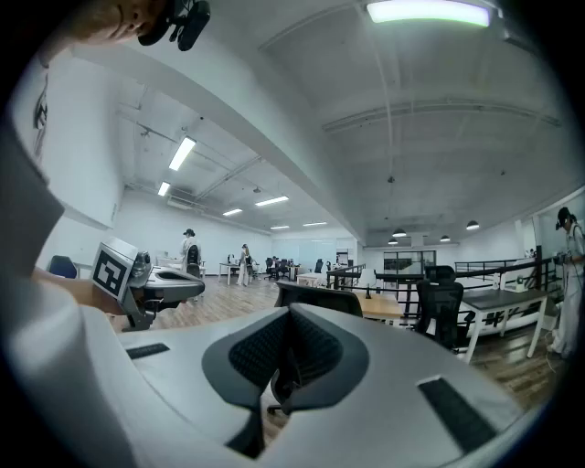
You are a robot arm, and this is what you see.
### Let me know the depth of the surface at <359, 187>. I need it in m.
3.53

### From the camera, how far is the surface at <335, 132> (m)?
1.84

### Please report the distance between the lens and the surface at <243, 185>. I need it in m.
3.81

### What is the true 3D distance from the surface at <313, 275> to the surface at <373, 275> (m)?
2.17

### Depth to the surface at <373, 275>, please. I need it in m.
1.36

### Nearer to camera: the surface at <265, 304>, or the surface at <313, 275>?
surface at <265, 304>

